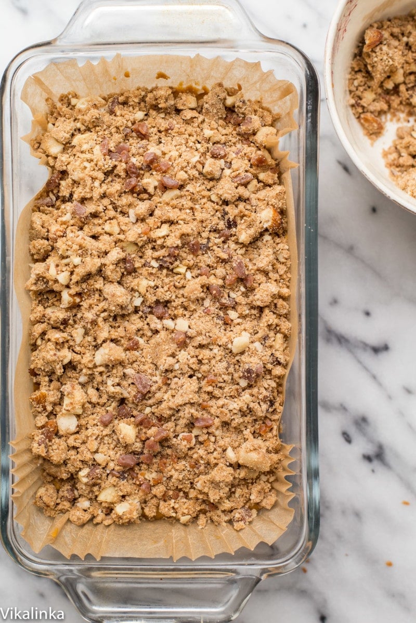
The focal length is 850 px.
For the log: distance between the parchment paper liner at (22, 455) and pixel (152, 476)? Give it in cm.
About 5.6 cm apart.
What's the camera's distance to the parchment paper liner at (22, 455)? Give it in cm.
Estimated at 36.0 cm.
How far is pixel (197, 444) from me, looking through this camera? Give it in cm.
Its depth is about 36.2 cm.
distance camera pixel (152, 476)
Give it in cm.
Depth: 36.2 cm.
